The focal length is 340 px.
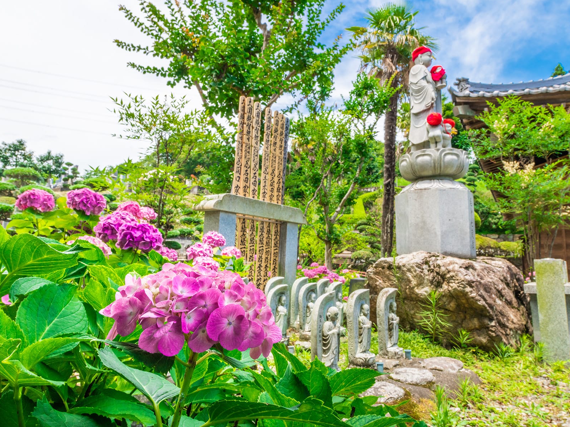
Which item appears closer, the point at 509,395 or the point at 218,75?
the point at 509,395

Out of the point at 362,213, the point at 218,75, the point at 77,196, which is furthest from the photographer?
the point at 362,213

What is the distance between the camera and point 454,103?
7.70 m

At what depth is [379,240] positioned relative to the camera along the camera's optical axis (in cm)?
1444

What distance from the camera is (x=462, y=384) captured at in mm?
2753

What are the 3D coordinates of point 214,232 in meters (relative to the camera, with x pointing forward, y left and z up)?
(2.91, 0.59, -0.16)

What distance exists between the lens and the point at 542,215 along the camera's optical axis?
6377mm

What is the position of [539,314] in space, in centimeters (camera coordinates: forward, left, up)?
(376, -285, -113)

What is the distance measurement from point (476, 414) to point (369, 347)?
107 cm

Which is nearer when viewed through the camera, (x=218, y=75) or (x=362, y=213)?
(x=218, y=75)

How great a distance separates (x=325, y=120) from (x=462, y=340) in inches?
208

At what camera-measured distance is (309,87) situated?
725 cm

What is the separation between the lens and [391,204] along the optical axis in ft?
35.8

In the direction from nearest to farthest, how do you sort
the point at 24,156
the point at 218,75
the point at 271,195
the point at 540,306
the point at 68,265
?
the point at 68,265 → the point at 540,306 → the point at 271,195 → the point at 218,75 → the point at 24,156

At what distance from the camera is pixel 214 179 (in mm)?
6633

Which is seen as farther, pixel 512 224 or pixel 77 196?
pixel 512 224

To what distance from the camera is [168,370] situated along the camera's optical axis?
1.71ft

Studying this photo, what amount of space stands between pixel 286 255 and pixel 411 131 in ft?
9.67

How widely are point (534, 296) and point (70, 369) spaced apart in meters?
4.83

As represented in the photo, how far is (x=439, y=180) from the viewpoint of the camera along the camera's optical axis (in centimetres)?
496

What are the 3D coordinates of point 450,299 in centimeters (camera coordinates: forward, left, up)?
(400, -196, -102)

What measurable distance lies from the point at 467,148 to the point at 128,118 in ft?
47.6

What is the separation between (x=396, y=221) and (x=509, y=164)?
3.15 metres
